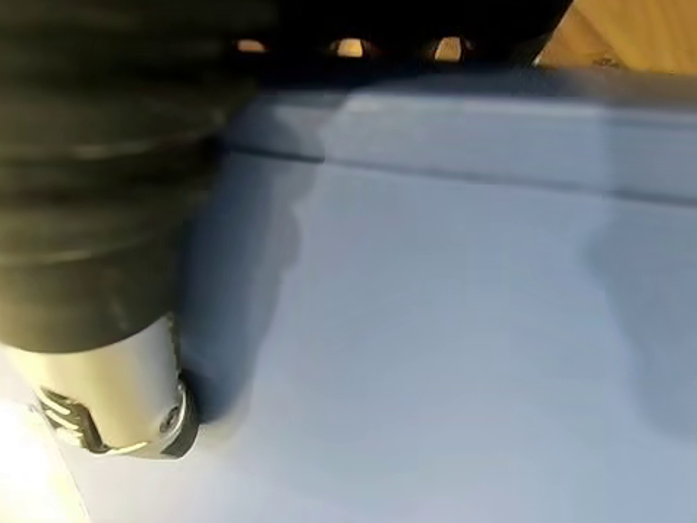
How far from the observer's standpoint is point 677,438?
0.283ft

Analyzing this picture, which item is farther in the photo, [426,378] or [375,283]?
[426,378]

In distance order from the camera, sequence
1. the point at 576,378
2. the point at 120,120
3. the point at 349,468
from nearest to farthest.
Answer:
the point at 120,120, the point at 576,378, the point at 349,468

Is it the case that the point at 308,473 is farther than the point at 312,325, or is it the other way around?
the point at 308,473

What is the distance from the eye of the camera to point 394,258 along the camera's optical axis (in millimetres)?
67

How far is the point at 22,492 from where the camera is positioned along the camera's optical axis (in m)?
0.17

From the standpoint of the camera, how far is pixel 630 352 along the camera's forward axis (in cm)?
8.7

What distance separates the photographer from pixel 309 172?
6.3 centimetres

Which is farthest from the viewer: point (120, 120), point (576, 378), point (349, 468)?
point (349, 468)

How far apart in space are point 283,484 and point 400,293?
90 mm

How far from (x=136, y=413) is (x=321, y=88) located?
0.10 metres

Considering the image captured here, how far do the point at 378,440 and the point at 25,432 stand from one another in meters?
0.13

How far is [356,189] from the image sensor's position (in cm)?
6.2

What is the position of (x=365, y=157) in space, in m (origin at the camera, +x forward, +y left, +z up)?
(0.059, -0.002, 0.013)

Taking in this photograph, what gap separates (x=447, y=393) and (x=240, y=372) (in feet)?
0.15

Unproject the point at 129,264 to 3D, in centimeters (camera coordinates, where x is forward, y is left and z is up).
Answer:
(6.0, 3.0, 0.0)

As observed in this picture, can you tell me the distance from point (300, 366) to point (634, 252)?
0.06 metres

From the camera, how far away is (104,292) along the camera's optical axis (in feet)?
0.20

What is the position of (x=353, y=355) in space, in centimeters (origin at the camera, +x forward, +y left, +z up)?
(10.0, -0.1, -2.0)

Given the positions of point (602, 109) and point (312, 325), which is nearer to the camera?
point (602, 109)

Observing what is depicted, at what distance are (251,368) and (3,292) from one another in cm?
5.5

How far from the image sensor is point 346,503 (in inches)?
5.53

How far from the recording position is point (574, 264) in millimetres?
72
